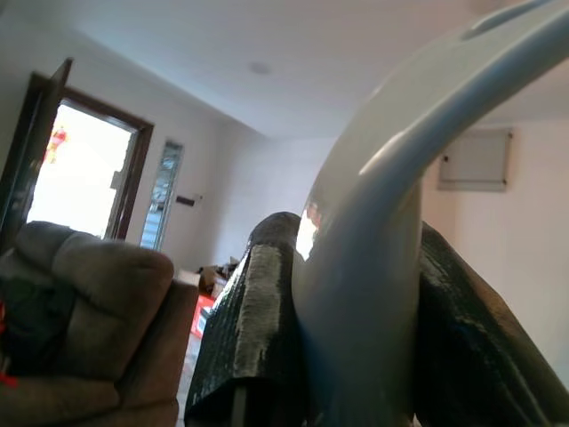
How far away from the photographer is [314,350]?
0.194ft

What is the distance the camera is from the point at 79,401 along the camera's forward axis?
0.88 m

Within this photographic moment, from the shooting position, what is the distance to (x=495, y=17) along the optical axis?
0.218 ft

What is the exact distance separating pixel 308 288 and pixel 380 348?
0.01 metres

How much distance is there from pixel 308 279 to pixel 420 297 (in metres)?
0.02

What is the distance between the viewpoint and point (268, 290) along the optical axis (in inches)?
2.41

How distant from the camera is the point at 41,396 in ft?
2.83

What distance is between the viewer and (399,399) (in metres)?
0.06

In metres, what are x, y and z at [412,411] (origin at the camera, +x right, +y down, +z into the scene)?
(0.022, 0.036, 0.063)

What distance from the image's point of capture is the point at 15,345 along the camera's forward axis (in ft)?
2.91

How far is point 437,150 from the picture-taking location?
6.4 centimetres

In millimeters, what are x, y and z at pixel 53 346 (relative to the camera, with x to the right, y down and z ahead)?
(-591, 354, 918)

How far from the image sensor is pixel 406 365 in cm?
6.0

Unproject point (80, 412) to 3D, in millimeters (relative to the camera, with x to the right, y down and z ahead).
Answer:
(-498, 498, 877)
